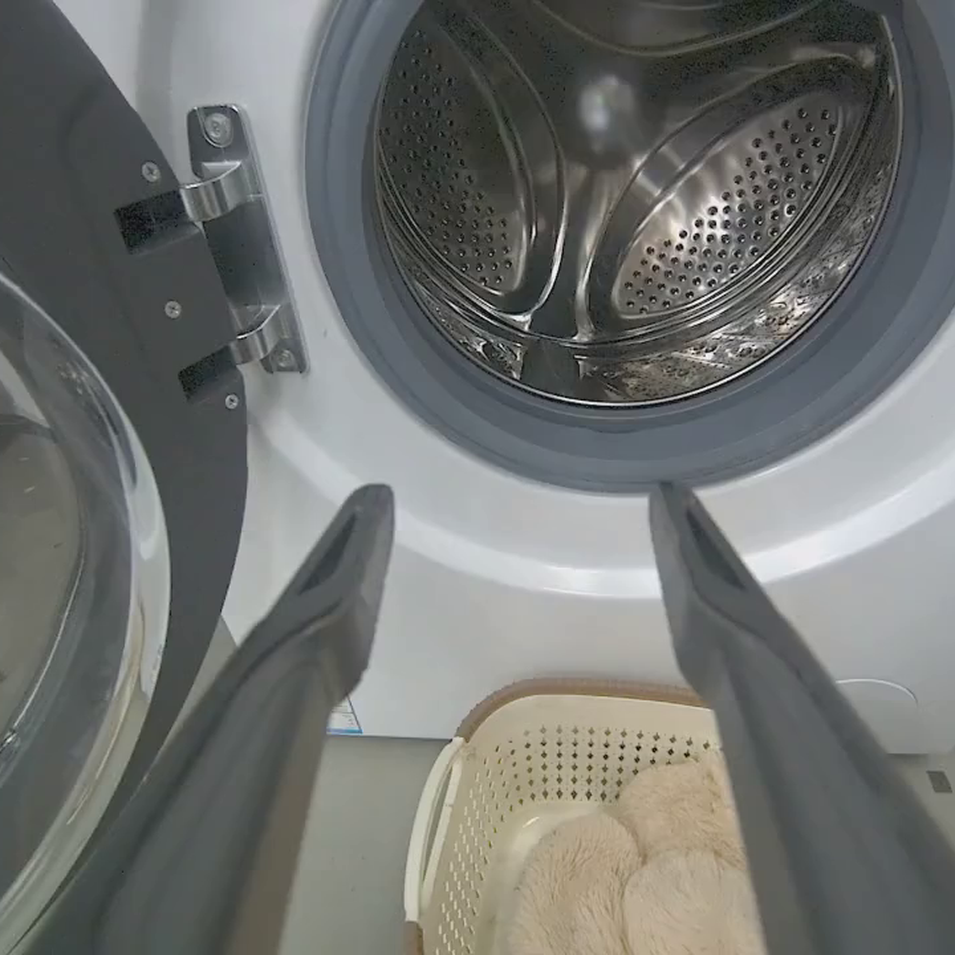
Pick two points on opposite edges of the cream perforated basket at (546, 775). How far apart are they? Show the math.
True size ≈ 21.5 cm
Edge pixels: (405, 909), (642, 685)
Apparent size = √((642 − 405)² + (909 − 685)²) = 326 px
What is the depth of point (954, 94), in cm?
27.2
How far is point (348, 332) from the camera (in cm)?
37.2
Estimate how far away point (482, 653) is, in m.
0.508
